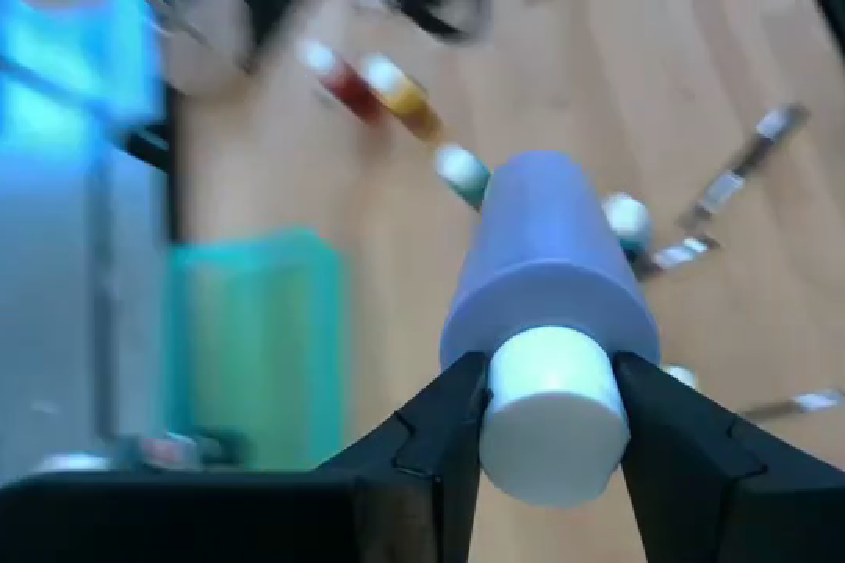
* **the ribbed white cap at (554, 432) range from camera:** 9 centimetres
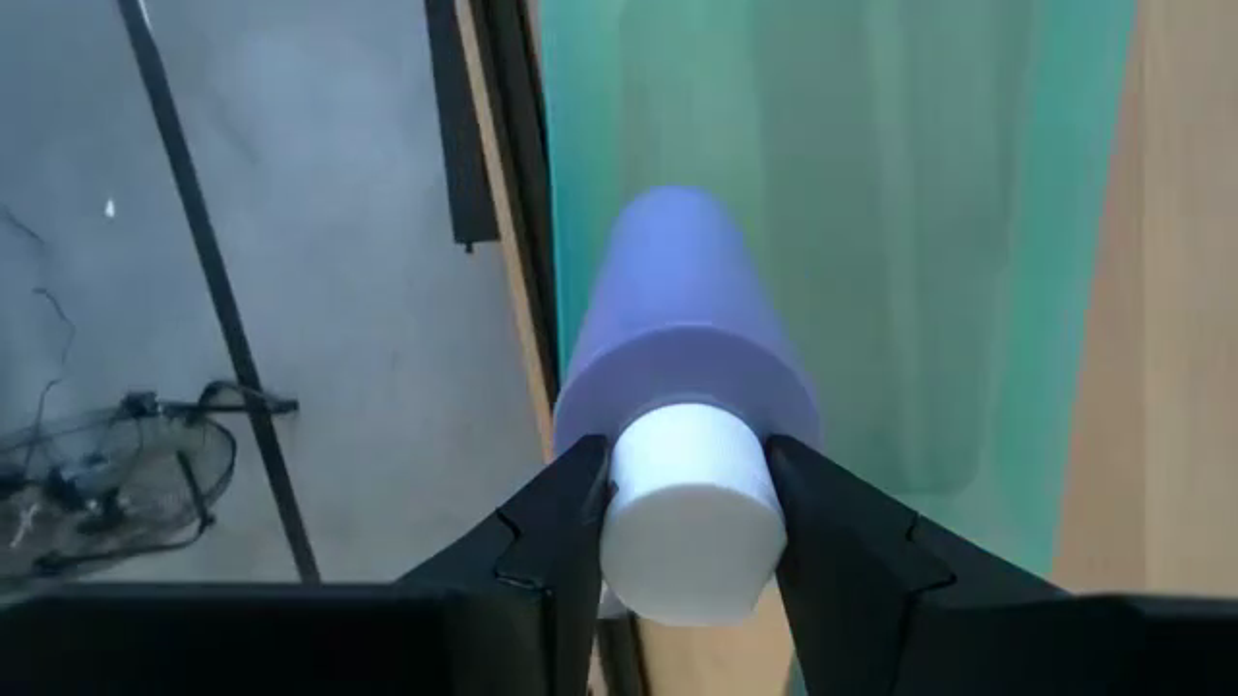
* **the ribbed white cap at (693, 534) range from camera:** 9 centimetres
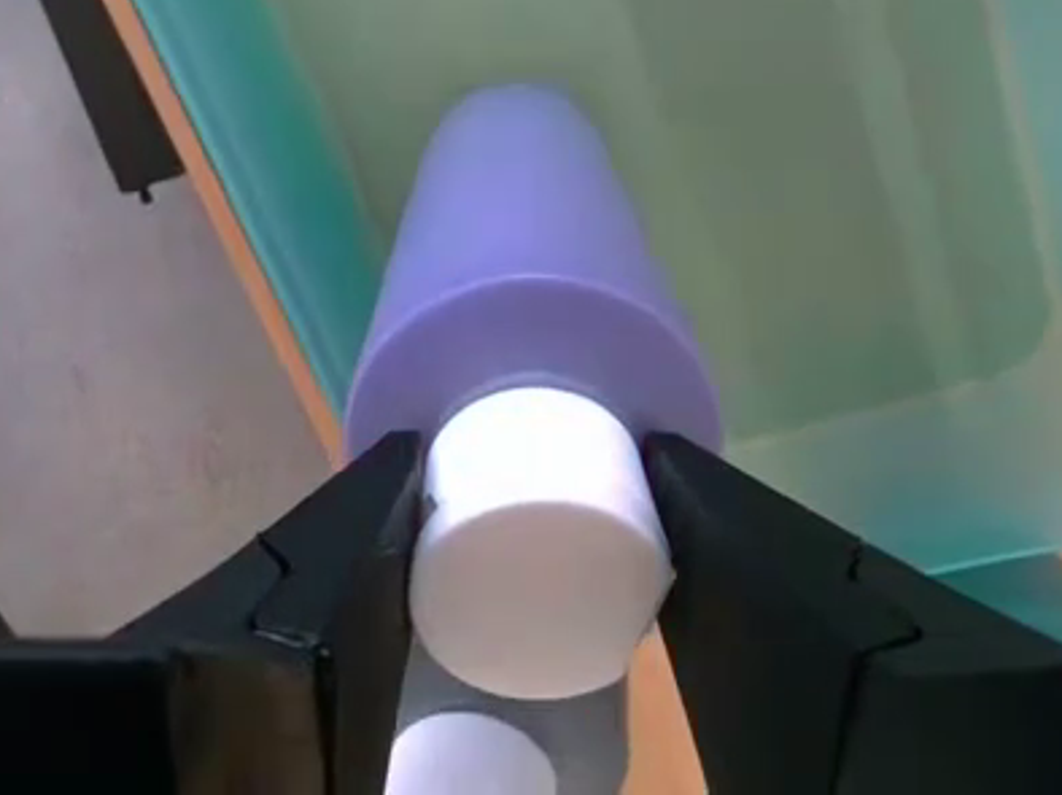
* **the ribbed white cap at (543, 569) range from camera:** 9 centimetres
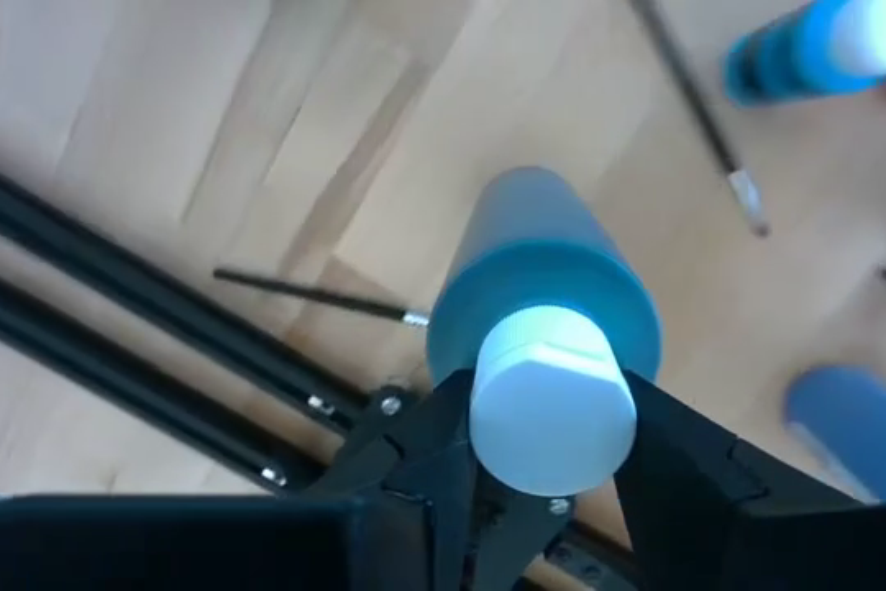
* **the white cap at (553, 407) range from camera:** 8 centimetres
